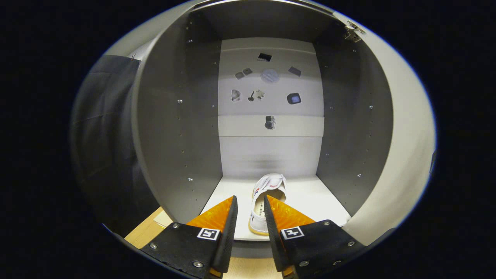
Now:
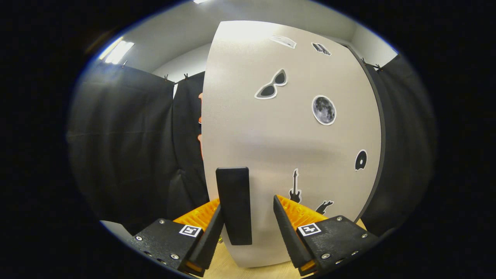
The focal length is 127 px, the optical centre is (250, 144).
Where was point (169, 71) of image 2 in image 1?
[138, 51]
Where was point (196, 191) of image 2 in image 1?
hidden
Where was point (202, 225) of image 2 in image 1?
on the gripper
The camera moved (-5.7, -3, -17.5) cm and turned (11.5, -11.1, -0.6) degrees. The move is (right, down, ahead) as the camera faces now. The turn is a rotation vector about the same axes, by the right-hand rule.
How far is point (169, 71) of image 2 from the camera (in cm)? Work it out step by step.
Match in image 1: (138, 51)
Lens distortion: too large to triangulate
Estimated depth ≈ 110.4 cm
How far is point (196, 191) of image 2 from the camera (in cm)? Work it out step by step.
Match in image 1: hidden, so can't triangulate
Estimated depth ≈ 96.9 cm
